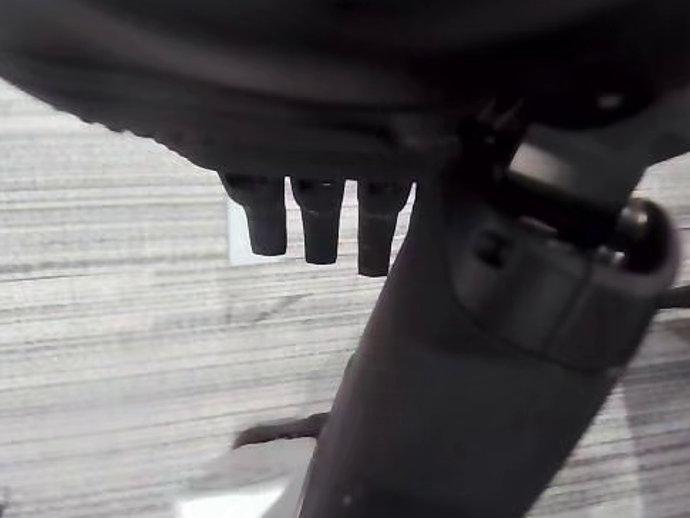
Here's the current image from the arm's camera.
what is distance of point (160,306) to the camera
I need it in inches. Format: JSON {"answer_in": 24.5}
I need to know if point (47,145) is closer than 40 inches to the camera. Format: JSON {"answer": true}
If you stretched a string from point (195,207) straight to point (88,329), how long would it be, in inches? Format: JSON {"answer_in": 8.7}
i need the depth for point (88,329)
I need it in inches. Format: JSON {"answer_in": 23.9}
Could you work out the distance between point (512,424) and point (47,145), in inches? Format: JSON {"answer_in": 31.1}
